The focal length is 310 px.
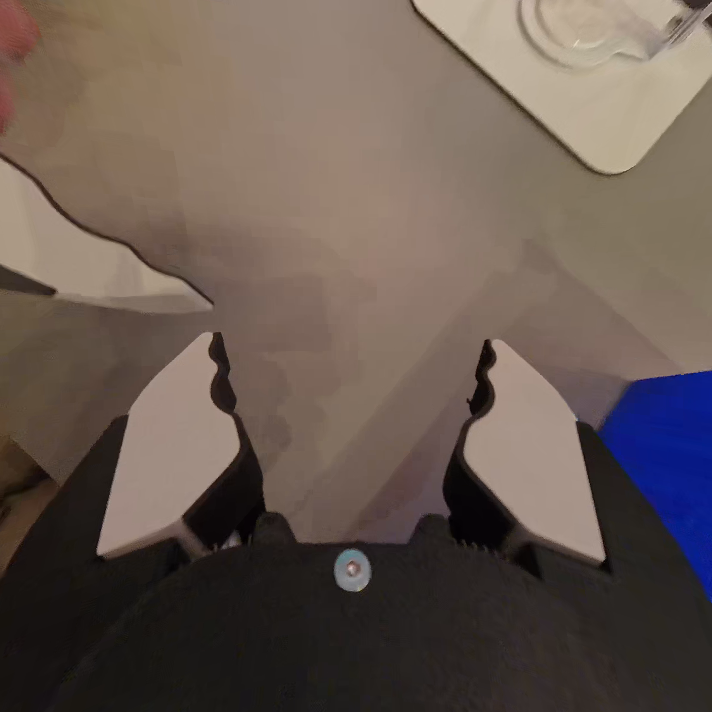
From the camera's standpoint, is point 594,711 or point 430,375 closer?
point 594,711

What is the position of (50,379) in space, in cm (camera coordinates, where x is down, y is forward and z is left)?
(1.4, 19.1, 18.8)

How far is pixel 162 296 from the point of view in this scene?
12.3 cm

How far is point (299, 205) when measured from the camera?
21.7 centimetres

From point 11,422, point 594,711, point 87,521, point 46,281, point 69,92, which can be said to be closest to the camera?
point 594,711

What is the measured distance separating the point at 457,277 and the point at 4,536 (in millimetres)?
360

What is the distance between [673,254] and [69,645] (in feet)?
1.20

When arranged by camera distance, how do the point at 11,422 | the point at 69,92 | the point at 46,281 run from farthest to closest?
the point at 69,92 > the point at 11,422 > the point at 46,281

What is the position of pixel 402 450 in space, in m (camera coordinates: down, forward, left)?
(0.063, 0.207, -0.031)

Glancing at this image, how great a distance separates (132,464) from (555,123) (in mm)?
331

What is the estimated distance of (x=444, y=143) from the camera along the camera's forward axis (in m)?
0.23

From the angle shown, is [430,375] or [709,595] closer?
[709,595]

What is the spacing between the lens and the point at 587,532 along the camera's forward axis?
59mm

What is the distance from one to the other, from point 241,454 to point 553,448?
73 mm

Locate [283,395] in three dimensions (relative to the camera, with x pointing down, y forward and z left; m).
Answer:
(0.026, 0.203, 0.047)

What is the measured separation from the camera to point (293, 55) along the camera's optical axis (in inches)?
8.96

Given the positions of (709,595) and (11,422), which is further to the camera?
(11,422)

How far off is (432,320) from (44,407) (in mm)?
251

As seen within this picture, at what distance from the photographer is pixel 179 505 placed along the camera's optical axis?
0.06 metres

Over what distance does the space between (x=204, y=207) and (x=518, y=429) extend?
228 mm

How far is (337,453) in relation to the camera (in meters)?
0.20

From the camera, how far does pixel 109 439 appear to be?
74 mm

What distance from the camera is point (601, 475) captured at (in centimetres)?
7.0
